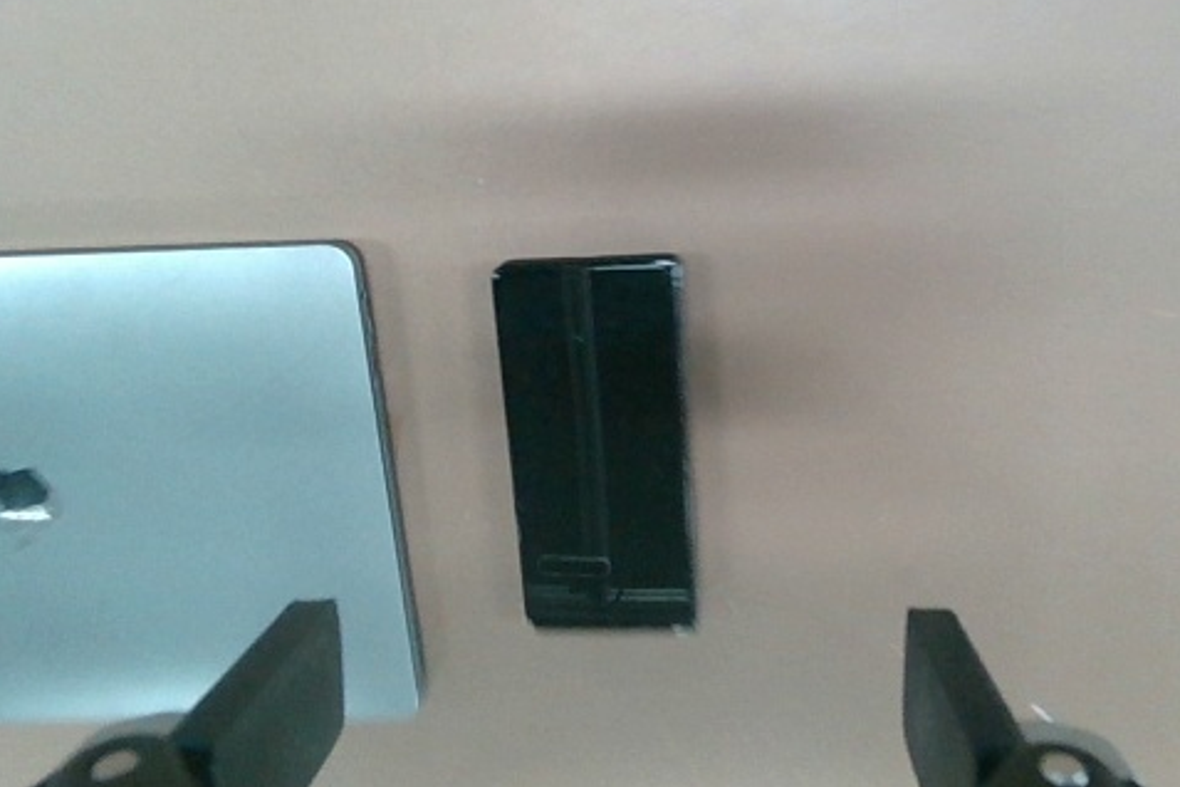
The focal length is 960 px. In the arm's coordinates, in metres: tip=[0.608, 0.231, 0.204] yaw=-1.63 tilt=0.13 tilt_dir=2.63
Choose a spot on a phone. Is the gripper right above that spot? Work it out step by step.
Phone: pixel (602, 451)
Going straight down, the gripper lands at: (693, 312)
Offset right in the image ≈ -0.036 m
Offset up in the image ≈ -0.055 m
Image right, in the arm's axes = (cos(yaw), sin(yaw)) = (cos(-1.63), sin(-1.63)) = (-0.059, -0.998)
Image up, in the arm's axes = (-sin(yaw), cos(yaw)) = (0.998, -0.059)
Move = offset right × image right + offset up × image up = -0.036 × (-0.059, -0.998) + (-0.055) × (0.998, -0.059) = (-0.053, 0.039) m
New position = tip + move = (0.608, 0.231) + (-0.053, 0.039) = (0.555, 0.270) m
Length of the move = √((-0.053)² + 0.039²) = 0.066 m
Lined up (within 0.02 m)? 0.066 ≥ 0.02, so no
